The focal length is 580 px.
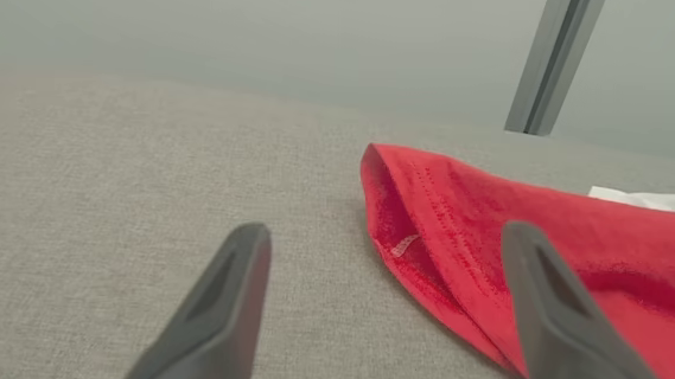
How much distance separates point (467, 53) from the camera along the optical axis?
2.302 feet

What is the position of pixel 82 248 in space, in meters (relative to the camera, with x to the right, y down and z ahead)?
(-0.108, 0.025, 0.264)

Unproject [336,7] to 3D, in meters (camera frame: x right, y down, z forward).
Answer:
(-0.001, -0.210, 0.674)

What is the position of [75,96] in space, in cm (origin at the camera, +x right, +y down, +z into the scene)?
(-17.2, -6.2, 40.2)

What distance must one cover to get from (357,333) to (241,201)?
0.334 ft

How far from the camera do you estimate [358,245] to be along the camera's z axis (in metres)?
0.285

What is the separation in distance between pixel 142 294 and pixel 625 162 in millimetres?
359

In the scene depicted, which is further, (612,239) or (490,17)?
(490,17)

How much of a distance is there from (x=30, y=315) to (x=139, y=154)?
0.126 m

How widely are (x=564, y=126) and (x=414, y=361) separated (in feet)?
2.005

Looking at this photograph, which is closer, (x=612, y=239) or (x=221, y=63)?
(x=612, y=239)

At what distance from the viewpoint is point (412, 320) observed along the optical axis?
24.7 cm

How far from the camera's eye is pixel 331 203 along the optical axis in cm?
31.5

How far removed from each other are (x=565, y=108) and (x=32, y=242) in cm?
65.9

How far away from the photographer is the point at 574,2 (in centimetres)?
67.8

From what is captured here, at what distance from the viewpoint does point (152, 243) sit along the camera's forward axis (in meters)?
0.271

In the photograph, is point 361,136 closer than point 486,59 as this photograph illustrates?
Yes

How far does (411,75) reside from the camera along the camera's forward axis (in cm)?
72.0

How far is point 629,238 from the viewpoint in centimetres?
22.8

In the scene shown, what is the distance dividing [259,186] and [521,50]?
0.492 m

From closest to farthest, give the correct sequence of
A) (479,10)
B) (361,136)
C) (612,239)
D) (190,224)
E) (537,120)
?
(612,239) → (190,224) → (361,136) → (479,10) → (537,120)

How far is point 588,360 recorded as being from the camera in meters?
0.072

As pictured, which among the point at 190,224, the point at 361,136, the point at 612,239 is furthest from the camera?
the point at 361,136
